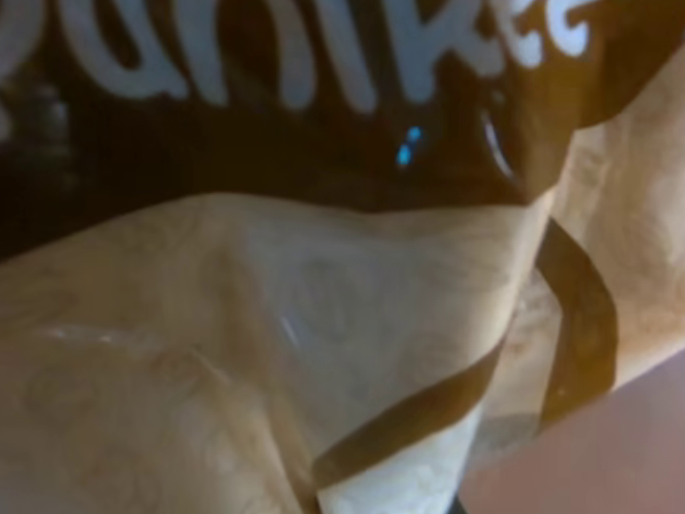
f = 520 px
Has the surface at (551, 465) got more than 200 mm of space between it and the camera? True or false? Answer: true
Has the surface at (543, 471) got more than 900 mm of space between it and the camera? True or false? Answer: false
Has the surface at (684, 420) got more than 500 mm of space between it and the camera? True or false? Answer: false
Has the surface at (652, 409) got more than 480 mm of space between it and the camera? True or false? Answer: false
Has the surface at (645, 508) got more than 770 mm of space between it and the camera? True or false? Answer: false
